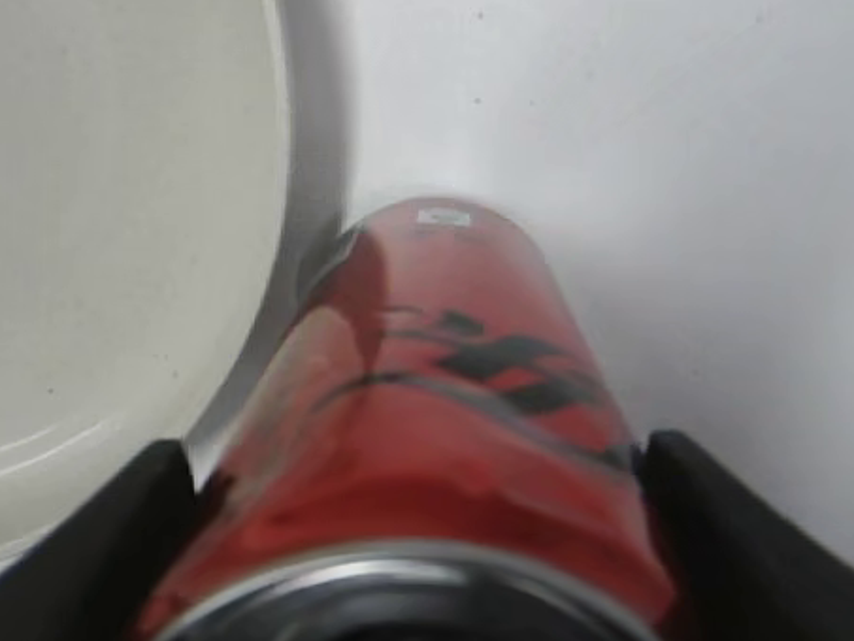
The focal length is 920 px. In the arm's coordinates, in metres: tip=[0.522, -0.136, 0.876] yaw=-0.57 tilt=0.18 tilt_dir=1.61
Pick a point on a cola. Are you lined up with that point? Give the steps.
Cola: at (443, 419)
Spot straight below the gripper: (419, 514)
Offset right in the image ≈ 0.004 m
Offset up in the image ≈ 0.023 m
Image right, in the arm's axes = (cos(yaw), sin(yaw)) = (cos(-0.57), sin(-0.57)) = (0.842, -0.540)
Image up, in the arm's axes = (-sin(yaw), cos(yaw)) = (0.540, 0.842)
Move = offset right × image right + offset up × image up = 0.004 × (0.842, -0.540) + 0.023 × (0.540, 0.842) = (0.016, 0.017) m
Target = tip + move = (0.522, -0.136) + (0.016, 0.017) = (0.538, -0.119) m
Length of the move = √(0.016² + 0.017²) = 0.023 m
Lined up (within 0.02 m)? 0.023 ≥ 0.02, so no
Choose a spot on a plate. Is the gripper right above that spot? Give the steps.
Plate: at (29, 187)
Spot straight below the gripper: (419, 514)
Offset right in the image ≈ -0.093 m
Offset up in the image ≈ 0.030 m
Image right, in the arm's axes = (cos(yaw), sin(yaw)) = (cos(-0.57), sin(-0.57)) = (0.842, -0.540)
Image up, in the arm's axes = (-sin(yaw), cos(yaw)) = (0.540, 0.842)
Move = offset right × image right + offset up × image up = -0.093 × (0.842, -0.540) + 0.030 × (0.540, 0.842) = (-0.062, 0.075) m
Target = tip + move = (0.522, -0.136) + (-0.062, 0.075) = (0.460, -0.061) m
Length of the move = √((-0.062)² + 0.075²) = 0.097 m
Lined up (within 0.02 m)? 0.097 ≥ 0.02, so no
